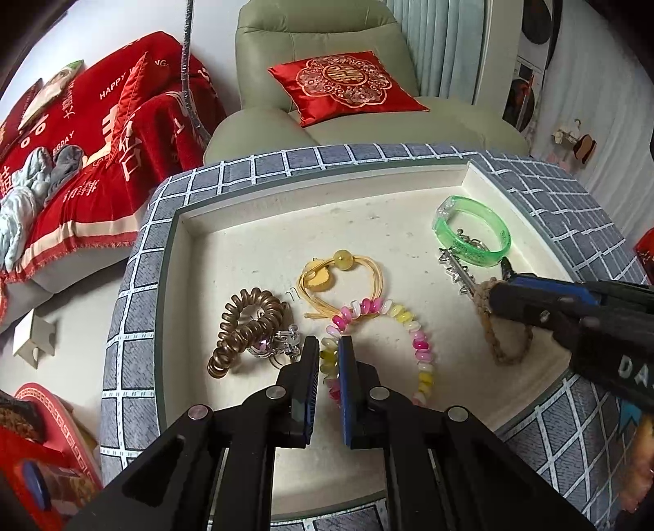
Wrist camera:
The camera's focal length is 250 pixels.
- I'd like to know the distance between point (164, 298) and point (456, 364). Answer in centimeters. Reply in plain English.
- It's about 18.1 cm.
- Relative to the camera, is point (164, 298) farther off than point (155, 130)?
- no
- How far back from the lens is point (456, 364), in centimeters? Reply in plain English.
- 13.1 cm, roughly.
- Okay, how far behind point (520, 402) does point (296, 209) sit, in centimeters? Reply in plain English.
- Point (296, 209) is 9.6 cm farther back.
